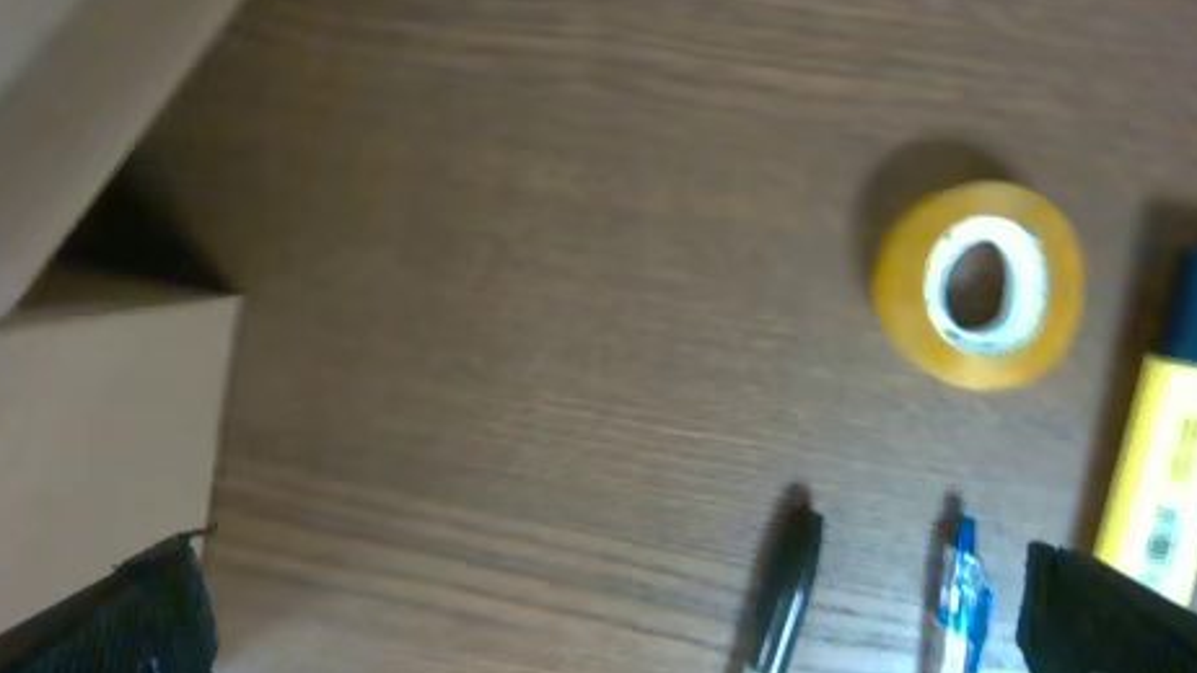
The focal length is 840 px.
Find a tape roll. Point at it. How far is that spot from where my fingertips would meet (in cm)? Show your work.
Where the fingertips would meet: at (622, 590), depth ≈ 9.5 cm
Tape roll: at (985, 358), depth ≈ 23.4 cm
Ahead = object depth − fingertip depth = 23.4 − 9.5 = 13.9 cm
Right of the fingertips ≈ 10.1 cm
Down from the fingertips ≈ -1.3 cm
Straight-line distance = √(ahead² + right² + down²) = √(13.9² + 10.1² + (-1.3)²) = 17.2 cm
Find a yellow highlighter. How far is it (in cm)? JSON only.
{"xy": [1193, 374], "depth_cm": 23.2}
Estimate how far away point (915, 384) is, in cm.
25.4
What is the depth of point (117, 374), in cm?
21.6
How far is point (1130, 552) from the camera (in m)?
0.239
